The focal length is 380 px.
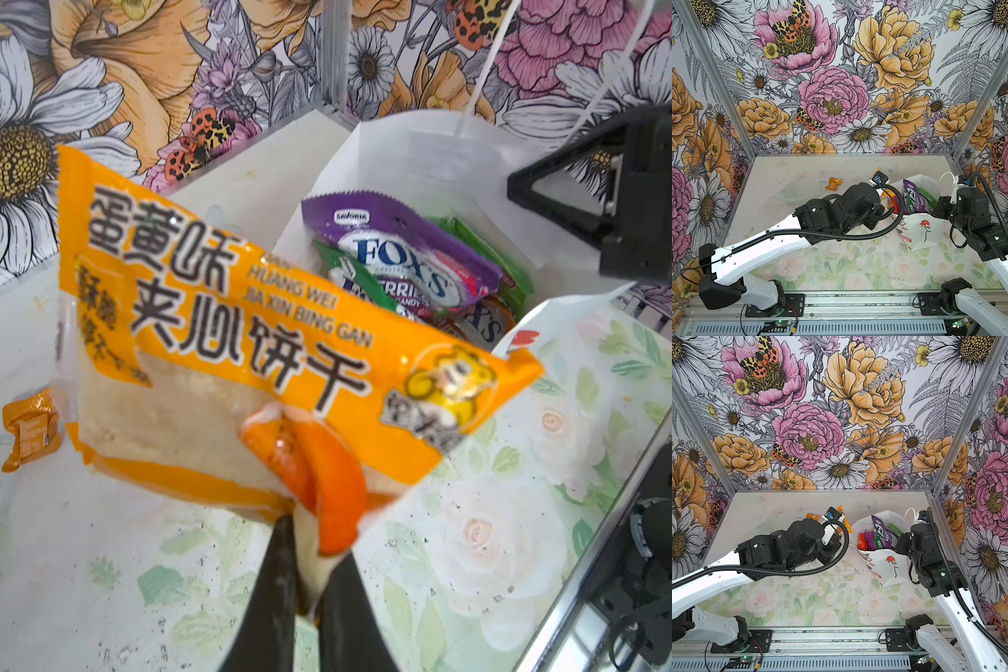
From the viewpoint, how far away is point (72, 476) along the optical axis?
0.404 metres

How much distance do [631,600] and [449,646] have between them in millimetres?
171

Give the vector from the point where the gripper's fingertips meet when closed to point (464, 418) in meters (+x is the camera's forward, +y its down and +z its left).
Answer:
(-0.021, -0.033, -0.031)

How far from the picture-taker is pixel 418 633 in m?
0.355

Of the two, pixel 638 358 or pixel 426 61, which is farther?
pixel 426 61

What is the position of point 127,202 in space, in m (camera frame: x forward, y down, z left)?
(0.078, -0.027, 0.045)

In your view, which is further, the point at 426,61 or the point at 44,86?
the point at 426,61

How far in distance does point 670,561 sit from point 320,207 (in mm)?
426

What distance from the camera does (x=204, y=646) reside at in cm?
34.1

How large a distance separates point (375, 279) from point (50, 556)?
413 mm

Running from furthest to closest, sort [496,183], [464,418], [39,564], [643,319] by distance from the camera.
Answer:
[643,319] > [39,564] > [496,183] > [464,418]

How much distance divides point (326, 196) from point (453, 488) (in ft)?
1.047

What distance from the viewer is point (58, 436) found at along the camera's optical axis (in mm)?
419

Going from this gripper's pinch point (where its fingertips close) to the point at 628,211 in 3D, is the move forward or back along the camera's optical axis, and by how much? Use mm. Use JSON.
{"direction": "forward", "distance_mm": 87}

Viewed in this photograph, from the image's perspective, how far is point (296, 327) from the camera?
0.077 metres

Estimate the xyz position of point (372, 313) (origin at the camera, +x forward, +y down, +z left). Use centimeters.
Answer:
(7.5, -0.4, -0.7)

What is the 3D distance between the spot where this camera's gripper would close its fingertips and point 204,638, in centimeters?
34.4

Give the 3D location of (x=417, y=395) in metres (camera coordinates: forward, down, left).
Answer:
(0.074, 0.011, -0.015)

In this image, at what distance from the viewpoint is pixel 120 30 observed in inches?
18.17

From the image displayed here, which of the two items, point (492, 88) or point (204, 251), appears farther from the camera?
point (492, 88)

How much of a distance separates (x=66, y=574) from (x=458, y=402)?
1.504 ft

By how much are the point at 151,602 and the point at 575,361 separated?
0.534 m

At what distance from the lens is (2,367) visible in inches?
18.32

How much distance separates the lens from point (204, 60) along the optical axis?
1.845ft

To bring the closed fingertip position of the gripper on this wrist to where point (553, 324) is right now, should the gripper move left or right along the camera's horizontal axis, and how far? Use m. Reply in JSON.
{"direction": "right", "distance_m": 0.134}

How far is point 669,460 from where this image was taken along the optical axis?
429 mm

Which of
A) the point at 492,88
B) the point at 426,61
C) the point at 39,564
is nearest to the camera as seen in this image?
the point at 39,564
